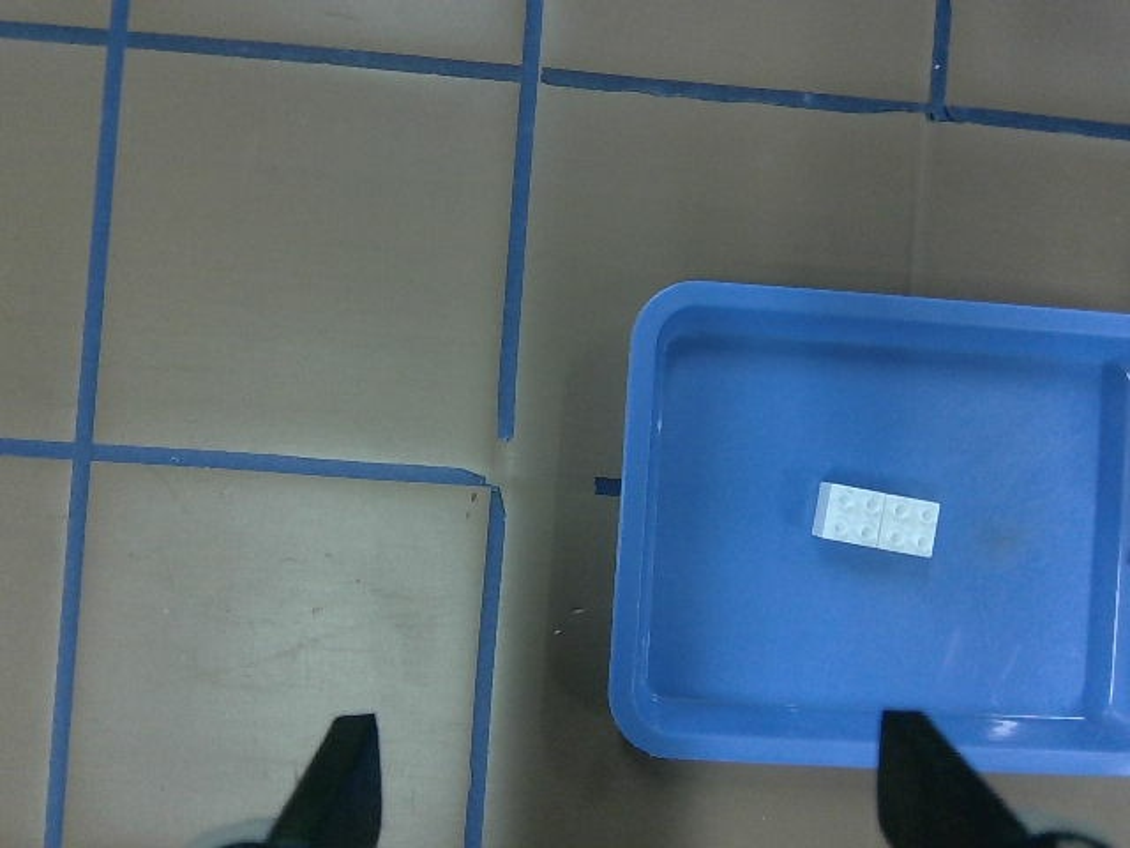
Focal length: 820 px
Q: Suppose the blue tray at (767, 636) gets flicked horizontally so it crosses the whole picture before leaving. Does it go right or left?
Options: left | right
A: left
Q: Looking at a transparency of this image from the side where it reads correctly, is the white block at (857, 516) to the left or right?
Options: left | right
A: right
